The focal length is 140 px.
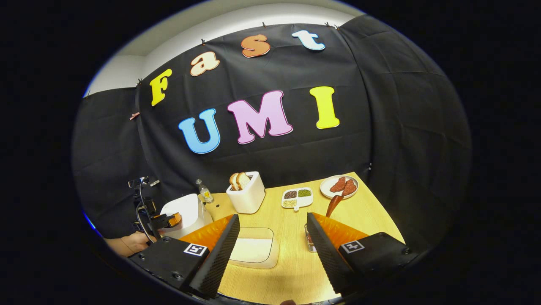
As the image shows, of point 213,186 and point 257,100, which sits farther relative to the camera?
point 213,186

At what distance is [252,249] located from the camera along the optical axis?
378 millimetres

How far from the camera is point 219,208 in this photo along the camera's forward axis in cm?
71.6

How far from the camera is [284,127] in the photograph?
79.6 centimetres

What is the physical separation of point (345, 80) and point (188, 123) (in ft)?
3.699

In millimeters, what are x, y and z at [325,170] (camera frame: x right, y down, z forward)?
(366, 110, 863)

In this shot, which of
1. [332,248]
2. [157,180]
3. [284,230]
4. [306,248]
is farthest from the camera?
[157,180]

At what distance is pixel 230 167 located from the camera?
898 millimetres

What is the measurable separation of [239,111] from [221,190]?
26.28 inches

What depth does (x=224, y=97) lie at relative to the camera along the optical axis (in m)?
0.754

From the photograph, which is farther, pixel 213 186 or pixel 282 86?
pixel 213 186

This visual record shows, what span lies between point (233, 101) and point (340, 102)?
66.9 centimetres

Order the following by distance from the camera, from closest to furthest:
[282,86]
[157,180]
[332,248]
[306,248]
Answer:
[332,248]
[306,248]
[282,86]
[157,180]

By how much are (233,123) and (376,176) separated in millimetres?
1089

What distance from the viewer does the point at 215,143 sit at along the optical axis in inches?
33.49

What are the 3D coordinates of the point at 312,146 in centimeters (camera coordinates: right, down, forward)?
(26.0, -6.3, 82.1)

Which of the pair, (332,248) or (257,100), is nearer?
(332,248)

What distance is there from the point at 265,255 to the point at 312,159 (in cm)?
68.2

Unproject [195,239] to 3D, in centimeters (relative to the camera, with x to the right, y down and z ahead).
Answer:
(-6.2, 7.8, 7.9)

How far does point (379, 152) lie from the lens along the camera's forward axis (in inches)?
28.25

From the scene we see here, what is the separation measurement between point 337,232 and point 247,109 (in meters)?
0.813

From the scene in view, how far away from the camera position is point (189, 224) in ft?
1.298

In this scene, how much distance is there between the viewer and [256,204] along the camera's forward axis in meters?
0.634
